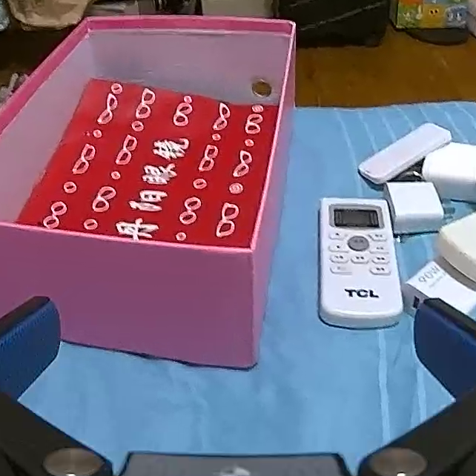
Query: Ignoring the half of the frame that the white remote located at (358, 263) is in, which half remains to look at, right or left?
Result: left
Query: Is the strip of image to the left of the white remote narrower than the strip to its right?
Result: no
